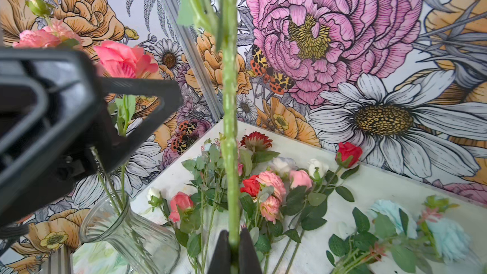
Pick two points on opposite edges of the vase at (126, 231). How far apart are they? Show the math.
True size ≈ 22.3 cm
Edge pixels: (90, 210), (177, 261)
Apparent size = √((177 − 90)² + (261 − 210)²) = 101 px
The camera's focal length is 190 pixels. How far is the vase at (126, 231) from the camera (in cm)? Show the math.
Depth = focal length × true size ÷ apparent size = 190 × 22.3 ÷ 101 = 42.0 cm
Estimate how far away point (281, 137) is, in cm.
65.7
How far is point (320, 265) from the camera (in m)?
0.37
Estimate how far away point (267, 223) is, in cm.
43.1
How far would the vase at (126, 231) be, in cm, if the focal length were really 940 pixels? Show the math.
Depth = focal length × true size ÷ apparent size = 940 × 22.3 ÷ 101 = 207.5 cm
